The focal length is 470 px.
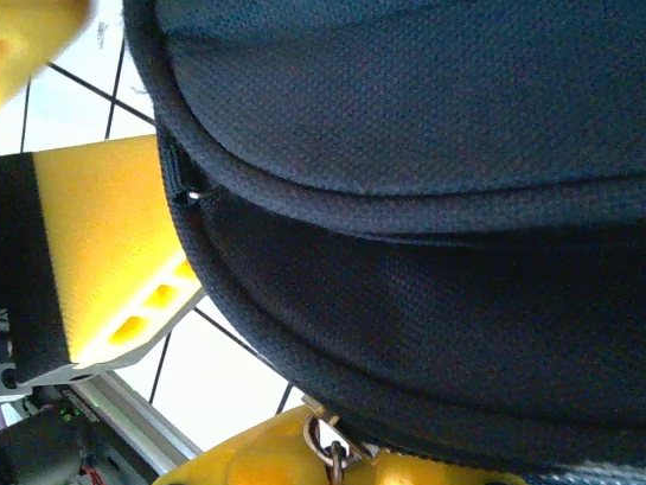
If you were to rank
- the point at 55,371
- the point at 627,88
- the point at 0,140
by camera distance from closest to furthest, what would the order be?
the point at 627,88
the point at 55,371
the point at 0,140

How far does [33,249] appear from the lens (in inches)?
4.46

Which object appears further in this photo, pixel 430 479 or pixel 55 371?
pixel 55 371

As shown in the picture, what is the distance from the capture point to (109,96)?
32.4 cm

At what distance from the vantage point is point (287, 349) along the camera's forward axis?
0.067 meters

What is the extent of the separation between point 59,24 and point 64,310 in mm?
73

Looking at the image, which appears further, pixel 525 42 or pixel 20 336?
pixel 20 336

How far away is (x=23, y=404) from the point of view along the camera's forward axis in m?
0.419

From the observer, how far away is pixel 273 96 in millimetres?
65

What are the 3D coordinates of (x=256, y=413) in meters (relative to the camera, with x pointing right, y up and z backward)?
(-0.043, -0.110, -0.298)

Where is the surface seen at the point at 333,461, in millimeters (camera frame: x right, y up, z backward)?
(2, -32, -67)

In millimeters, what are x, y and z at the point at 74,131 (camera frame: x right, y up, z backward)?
(-185, 83, -349)

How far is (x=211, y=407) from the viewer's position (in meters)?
0.318

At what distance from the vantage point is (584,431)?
0.050 metres

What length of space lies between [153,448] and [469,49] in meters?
0.385

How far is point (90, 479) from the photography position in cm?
38.8

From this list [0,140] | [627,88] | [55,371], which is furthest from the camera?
[0,140]

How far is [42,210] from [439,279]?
3.96 inches

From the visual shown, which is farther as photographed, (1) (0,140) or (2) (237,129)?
(1) (0,140)

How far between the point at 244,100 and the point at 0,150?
1.426 feet

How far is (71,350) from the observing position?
105mm
